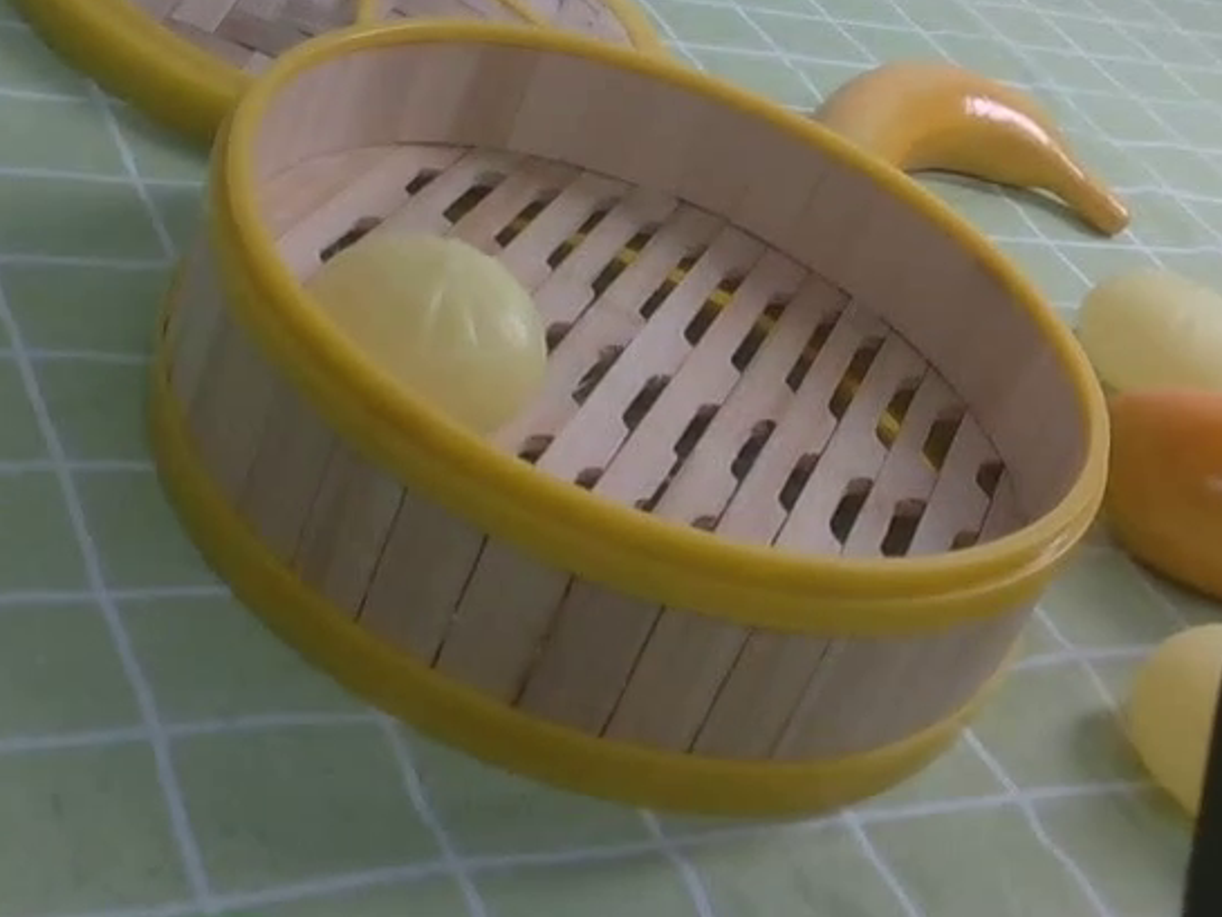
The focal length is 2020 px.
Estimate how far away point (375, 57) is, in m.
0.51
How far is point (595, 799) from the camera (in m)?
0.40
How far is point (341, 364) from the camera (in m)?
0.38
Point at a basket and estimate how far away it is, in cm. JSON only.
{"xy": [684, 595], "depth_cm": 37.9}
